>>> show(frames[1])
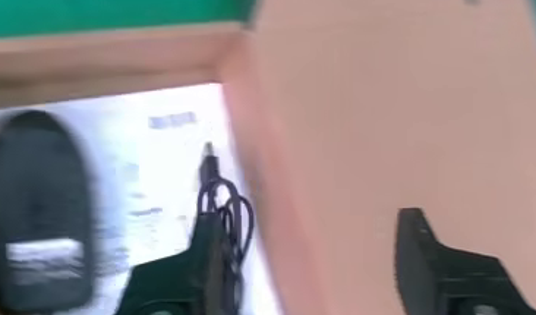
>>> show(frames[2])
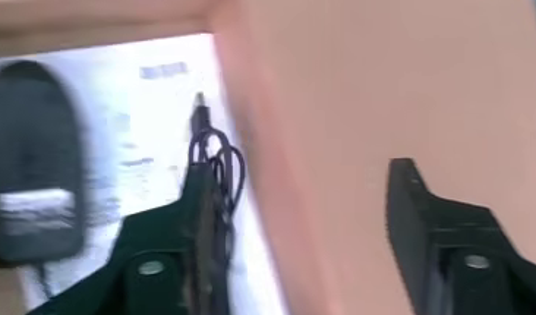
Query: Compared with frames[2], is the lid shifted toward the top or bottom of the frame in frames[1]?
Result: bottom
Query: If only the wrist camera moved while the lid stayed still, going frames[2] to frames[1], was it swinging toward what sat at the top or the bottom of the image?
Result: the top
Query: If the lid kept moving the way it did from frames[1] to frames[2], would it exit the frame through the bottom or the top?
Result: the top
